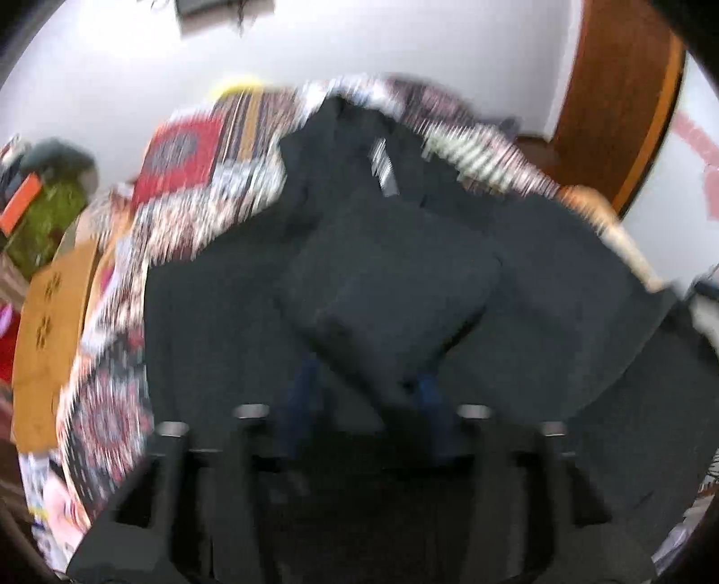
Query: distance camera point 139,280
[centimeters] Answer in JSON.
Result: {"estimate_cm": 28.5}
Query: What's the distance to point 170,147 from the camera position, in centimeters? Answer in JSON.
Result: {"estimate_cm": 35.4}
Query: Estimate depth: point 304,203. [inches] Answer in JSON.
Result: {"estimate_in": 9.7}
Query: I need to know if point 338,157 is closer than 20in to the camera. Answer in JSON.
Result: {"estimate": true}
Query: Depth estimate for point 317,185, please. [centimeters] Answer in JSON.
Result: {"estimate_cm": 26.1}
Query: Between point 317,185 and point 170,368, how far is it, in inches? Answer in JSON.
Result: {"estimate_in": 8.4}
